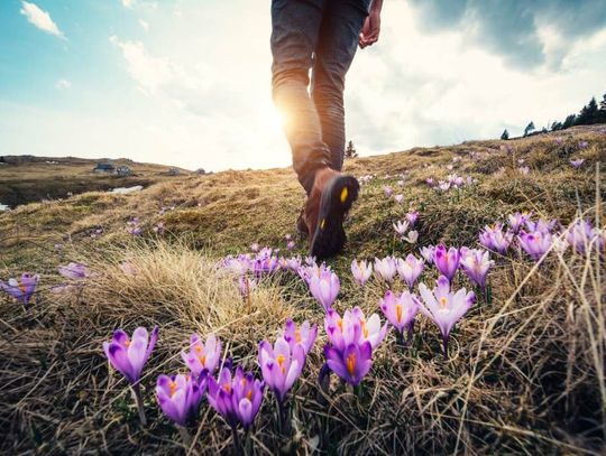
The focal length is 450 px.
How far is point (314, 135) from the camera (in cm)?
137.8
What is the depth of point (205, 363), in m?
0.671
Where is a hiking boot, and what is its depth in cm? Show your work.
Pixel: (329, 211)
Opposite edges: (320, 259), (336, 171)
Span in the image = sqrt((336 - 320)**2 + (259 - 171)**2) = 89 px
Real span ~ 26.0 cm
Distance = focal length * real span / span in the image = 450 * 26.0 / 89 = 131.5 cm
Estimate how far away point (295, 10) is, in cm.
135.5
